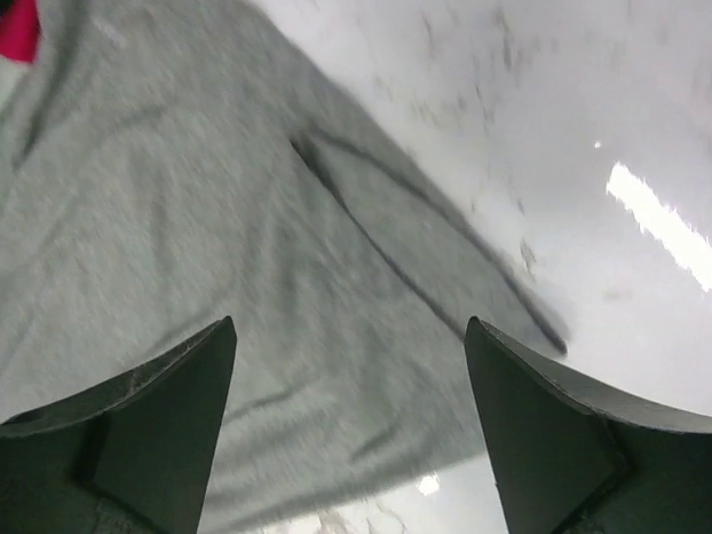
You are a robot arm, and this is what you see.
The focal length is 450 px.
[request] Which one is closer up, the spot at (86,50) or the spot at (56,311)?
[reply] The spot at (86,50)
[request] Estimate the distance between the camera and the spot at (34,311).
[reply] 35.5 centimeters
[request] Which of the spot at (626,353) or the spot at (321,477) is the shorter distance from the camera?
[reply] The spot at (626,353)
[request] Let me check the distance from the spot at (86,50) to the spot at (626,353).
[reply] 32.9 centimeters
[request] The spot at (321,477) to the spot at (578,320), how far?
[reply] 19.0 centimeters
[request] Need depth of the spot at (578,320) from the camera.
[reply] 20.0 centimeters
[request] Checking: how far is the spot at (417,272) from my camera right now?
[reply] 22.2 centimeters
[request] Measure the straight-line distance from the spot at (56,311) to the spot at (417,272).
[reply] 29.2 centimeters
